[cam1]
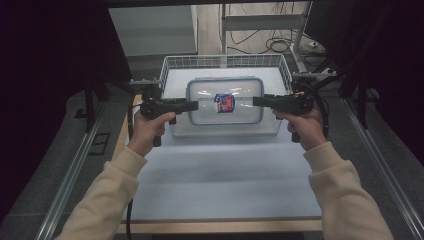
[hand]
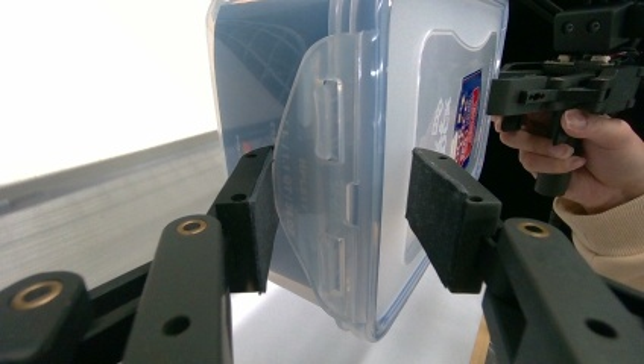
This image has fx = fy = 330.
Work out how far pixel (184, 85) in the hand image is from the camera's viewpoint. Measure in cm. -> 46.4cm.
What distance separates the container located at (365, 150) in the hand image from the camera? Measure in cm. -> 9.8cm.
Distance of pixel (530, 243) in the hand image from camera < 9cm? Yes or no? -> Yes.
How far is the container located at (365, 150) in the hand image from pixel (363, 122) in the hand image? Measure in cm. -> 0.9cm.
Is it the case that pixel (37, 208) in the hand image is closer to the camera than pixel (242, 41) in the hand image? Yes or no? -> No.
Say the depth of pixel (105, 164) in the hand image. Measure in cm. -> 35.7cm.
